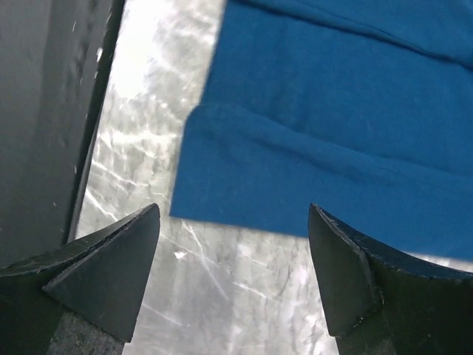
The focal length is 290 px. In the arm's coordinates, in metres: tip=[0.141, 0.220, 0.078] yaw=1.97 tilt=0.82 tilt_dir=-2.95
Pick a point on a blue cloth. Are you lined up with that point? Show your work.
Blue cloth: pixel (335, 106)
Where the gripper would land if lowered straight down: (216, 193)
Offset right in the picture ≈ 0.096 m
Offset up in the picture ≈ 0.067 m
Picture right, in the arm's axes = (cos(yaw), sin(yaw)) = (cos(1.97), sin(1.97)) = (-0.389, 0.921)
Picture up, in the arm's axes = (-sin(yaw), cos(yaw)) = (-0.921, -0.389)
Move = offset right × picture right + offset up × picture up = 0.096 × (-0.389, 0.921) + 0.067 × (-0.921, -0.389) = (-0.099, 0.062) m
Goal = tip + move = (0.141, 0.220) + (-0.099, 0.062) = (0.042, 0.282) m
Length of the move = √((-0.099)² + 0.062²) = 0.117 m
Lined up (within 0.02 m)? 0.117 ≥ 0.02, so no
